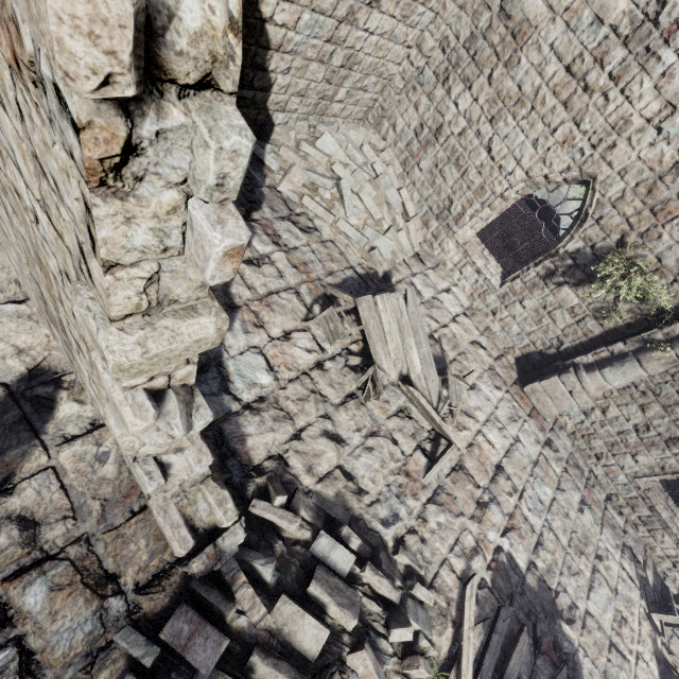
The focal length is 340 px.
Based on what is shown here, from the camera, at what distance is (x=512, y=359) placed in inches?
405

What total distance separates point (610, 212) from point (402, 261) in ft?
15.7

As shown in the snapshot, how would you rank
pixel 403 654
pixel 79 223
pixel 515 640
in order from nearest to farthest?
pixel 79 223
pixel 403 654
pixel 515 640

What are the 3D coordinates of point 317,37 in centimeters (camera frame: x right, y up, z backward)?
(-45, 628, -707)

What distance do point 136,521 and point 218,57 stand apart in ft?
15.7

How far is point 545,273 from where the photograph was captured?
29.3ft

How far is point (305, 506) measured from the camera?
16.7ft

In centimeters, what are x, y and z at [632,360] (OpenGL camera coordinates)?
(687, -48, -795)

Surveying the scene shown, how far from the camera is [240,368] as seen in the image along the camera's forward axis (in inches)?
225

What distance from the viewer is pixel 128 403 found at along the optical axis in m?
2.60

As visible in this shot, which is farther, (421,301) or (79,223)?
(421,301)

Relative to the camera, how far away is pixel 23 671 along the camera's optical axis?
323cm

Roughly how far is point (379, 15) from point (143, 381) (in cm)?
913

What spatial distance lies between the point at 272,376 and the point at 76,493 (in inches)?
117

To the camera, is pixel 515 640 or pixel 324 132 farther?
pixel 324 132

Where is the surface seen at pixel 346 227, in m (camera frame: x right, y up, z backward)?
(0.17, 2.77, -8.41)

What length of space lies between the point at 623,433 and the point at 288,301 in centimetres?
949

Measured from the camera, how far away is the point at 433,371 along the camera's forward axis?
758 cm

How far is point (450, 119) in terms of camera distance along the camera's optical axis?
9109 millimetres

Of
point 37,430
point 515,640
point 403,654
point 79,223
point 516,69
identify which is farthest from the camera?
point 516,69

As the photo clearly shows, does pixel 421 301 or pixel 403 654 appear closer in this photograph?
pixel 403 654

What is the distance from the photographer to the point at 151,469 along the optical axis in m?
3.51

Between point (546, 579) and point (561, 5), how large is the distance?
39.0 ft
